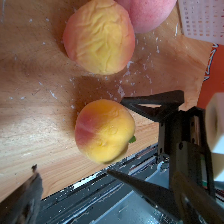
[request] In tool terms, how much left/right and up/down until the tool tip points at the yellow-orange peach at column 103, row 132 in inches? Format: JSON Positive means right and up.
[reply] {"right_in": 0.0, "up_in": 0.2}
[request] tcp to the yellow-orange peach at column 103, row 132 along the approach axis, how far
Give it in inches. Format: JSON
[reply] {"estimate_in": 1.9}
